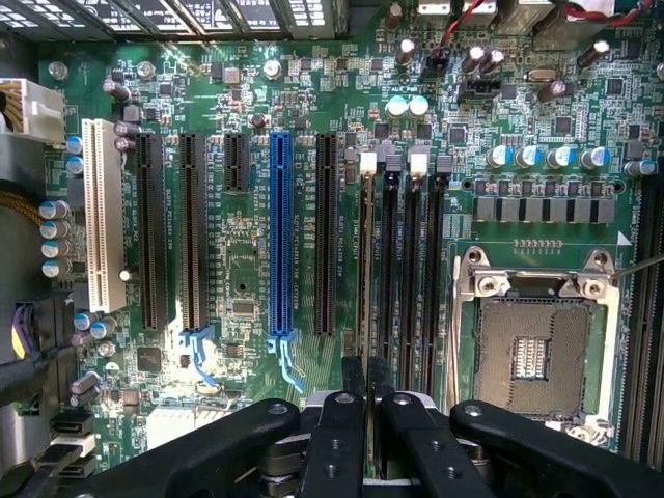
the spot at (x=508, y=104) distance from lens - 17.7 centimeters.
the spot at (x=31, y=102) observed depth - 16.7 centimeters.
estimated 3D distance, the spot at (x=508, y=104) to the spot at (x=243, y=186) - 12.2 centimeters.
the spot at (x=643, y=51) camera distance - 17.3 centimeters.
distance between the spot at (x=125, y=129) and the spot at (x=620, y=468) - 20.0 centimeters.
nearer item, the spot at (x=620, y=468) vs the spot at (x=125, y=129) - The spot at (x=620, y=468).
